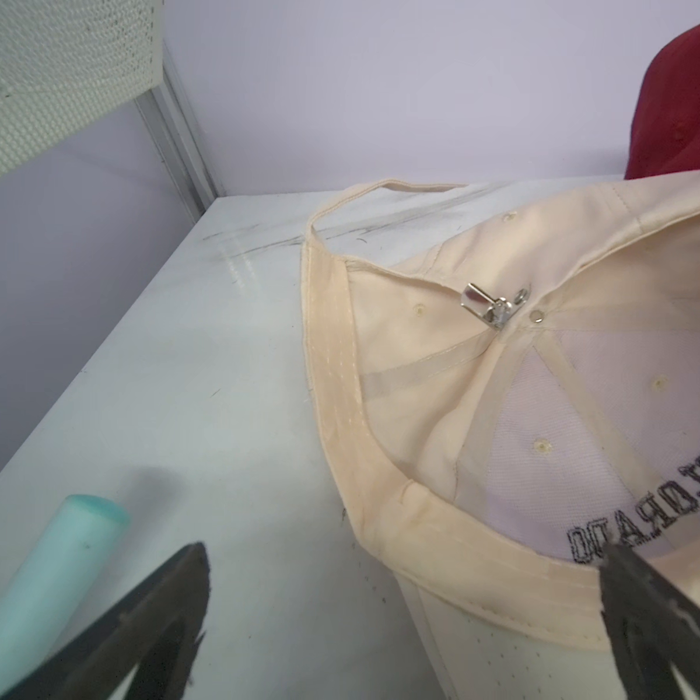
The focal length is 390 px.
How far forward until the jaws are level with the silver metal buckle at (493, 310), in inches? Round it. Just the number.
4
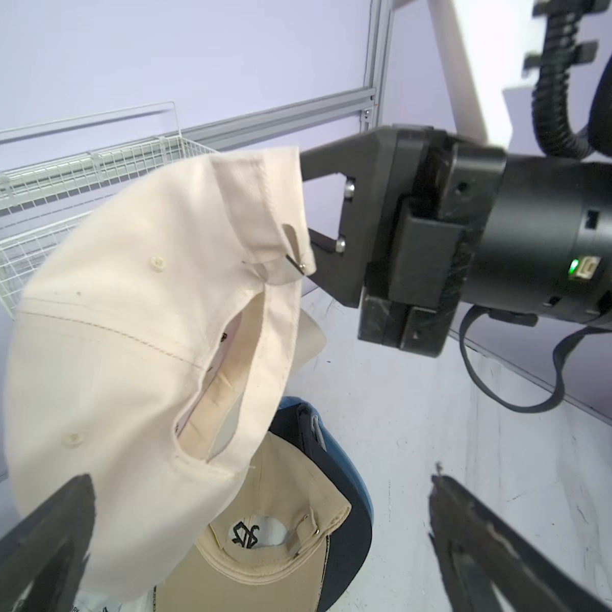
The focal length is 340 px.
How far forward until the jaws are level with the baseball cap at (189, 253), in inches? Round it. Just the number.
3
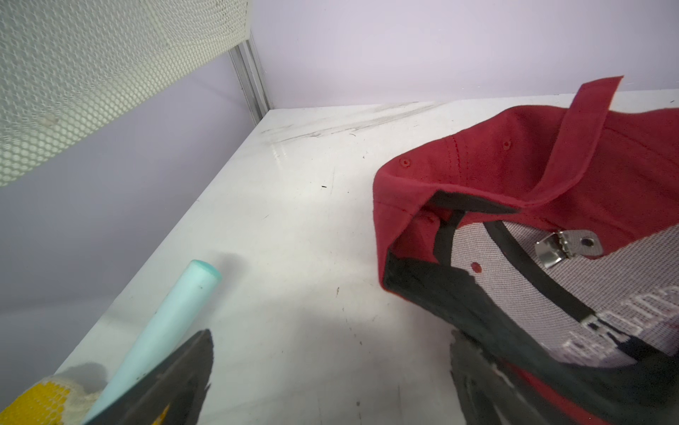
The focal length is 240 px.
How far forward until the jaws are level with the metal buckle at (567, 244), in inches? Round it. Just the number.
3
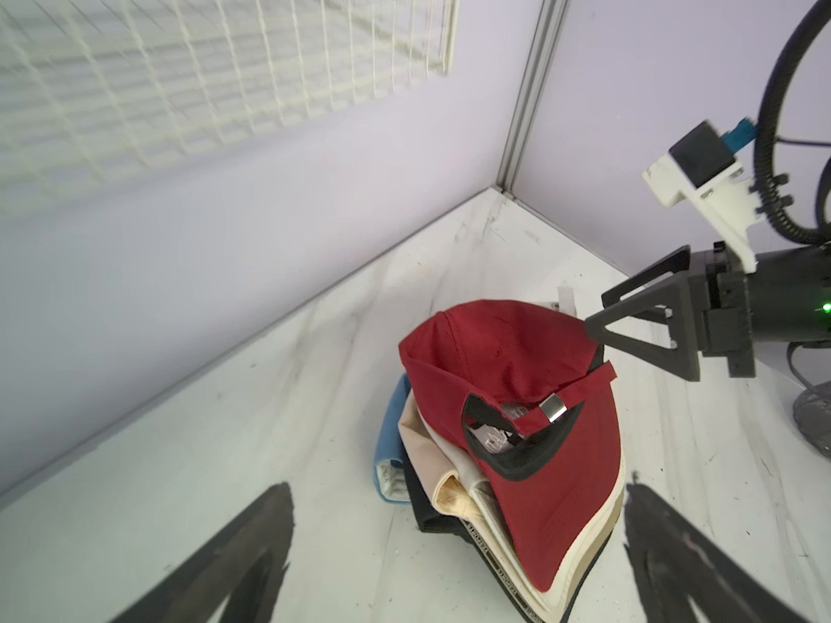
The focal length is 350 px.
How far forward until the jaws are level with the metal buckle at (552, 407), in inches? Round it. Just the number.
7
